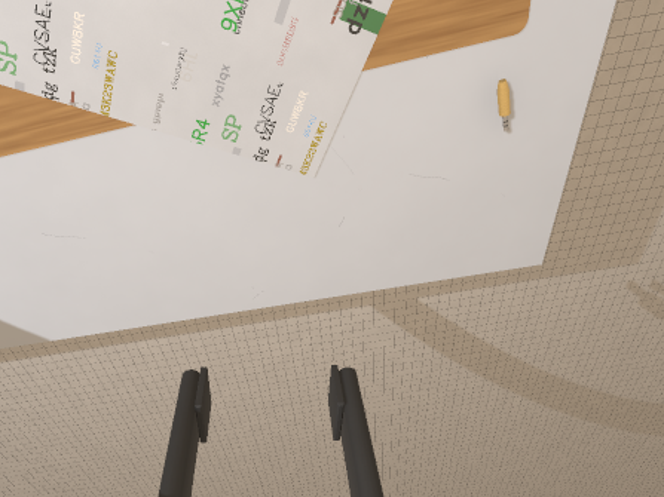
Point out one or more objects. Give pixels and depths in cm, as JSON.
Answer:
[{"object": "plug", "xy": [504, 101], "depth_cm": 35.5}]

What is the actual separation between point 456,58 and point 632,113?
1.34 meters

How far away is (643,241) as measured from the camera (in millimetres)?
1734

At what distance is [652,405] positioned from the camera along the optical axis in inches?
95.77

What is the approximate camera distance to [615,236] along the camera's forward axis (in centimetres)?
169.8

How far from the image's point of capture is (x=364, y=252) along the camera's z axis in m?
0.43

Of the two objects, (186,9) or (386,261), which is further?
(386,261)

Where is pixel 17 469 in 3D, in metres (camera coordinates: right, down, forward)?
(-1.481, 1.041, 1.956)

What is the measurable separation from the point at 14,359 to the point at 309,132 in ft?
5.75

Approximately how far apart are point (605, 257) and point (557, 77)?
1.61 metres

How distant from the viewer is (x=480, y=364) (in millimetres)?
2015

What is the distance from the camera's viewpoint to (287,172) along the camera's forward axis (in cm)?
36.4

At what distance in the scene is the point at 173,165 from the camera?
0.34 m

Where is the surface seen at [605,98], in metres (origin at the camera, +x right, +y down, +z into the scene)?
(0.740, -0.411, 1.375)

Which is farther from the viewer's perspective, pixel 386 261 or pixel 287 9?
pixel 386 261

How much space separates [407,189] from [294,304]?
128.1cm

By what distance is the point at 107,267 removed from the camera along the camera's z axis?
1.261 ft
